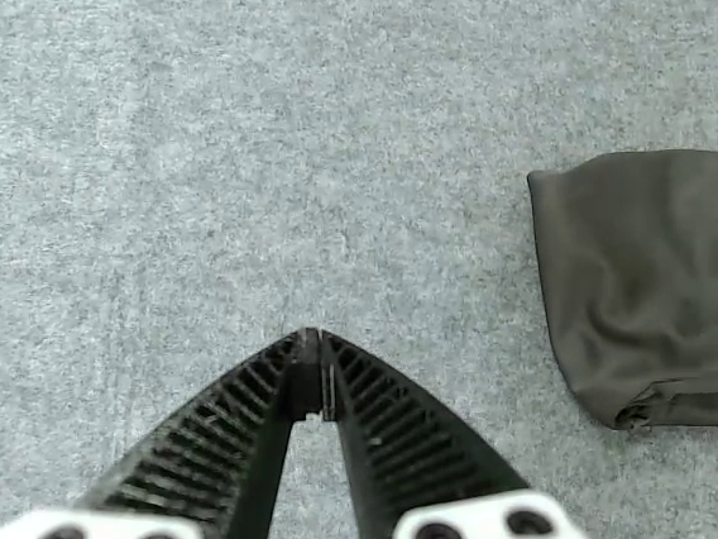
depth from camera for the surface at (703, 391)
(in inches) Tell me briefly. The z-distance from the camera to the surface at (703, 391) is 13.0 inches.
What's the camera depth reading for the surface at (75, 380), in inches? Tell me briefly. Relative to the camera, the surface at (75, 380) sits at a depth of 12.8 inches.
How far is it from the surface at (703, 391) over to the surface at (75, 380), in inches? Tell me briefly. Going straight from the surface at (703, 391) to the surface at (75, 380) covers 13.9 inches.
